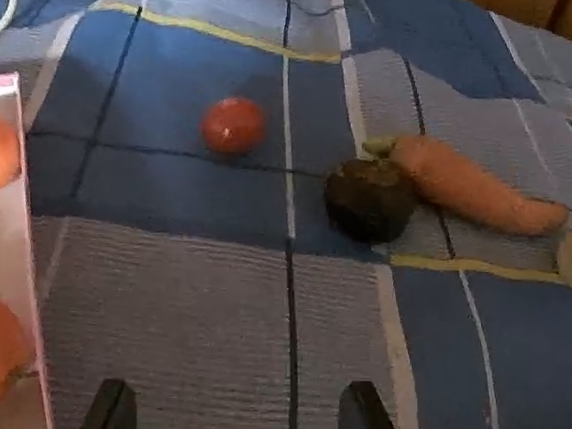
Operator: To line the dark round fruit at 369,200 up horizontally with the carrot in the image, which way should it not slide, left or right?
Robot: left
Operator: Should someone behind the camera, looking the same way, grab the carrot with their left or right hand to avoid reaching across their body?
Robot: right
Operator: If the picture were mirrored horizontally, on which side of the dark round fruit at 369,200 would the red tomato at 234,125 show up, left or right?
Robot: right
